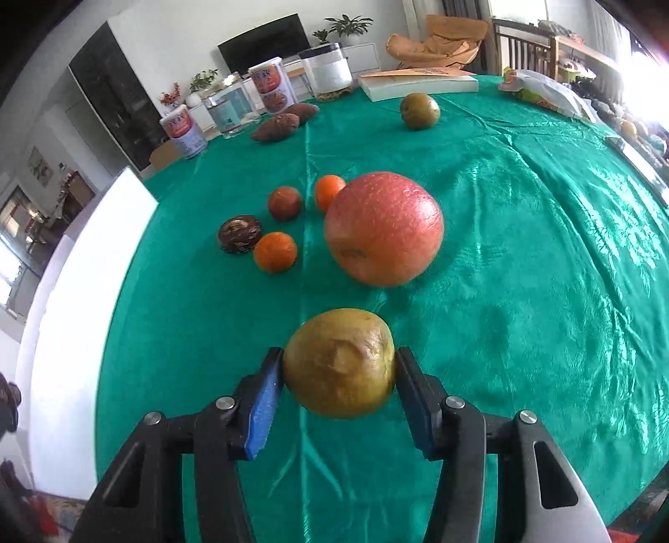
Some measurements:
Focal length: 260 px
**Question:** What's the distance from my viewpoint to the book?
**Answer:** The book appears at a camera distance of 0.314 m.

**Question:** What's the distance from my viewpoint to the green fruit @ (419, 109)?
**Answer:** The green fruit @ (419, 109) appears at a camera distance of 0.232 m.

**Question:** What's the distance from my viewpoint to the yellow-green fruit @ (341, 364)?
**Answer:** The yellow-green fruit @ (341, 364) appears at a camera distance of 0.091 m.

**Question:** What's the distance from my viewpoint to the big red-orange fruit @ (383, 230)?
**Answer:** The big red-orange fruit @ (383, 230) appears at a camera distance of 0.121 m.

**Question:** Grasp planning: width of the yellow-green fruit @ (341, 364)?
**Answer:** From the image, the width of the yellow-green fruit @ (341, 364) is estimated at 0.047 m.

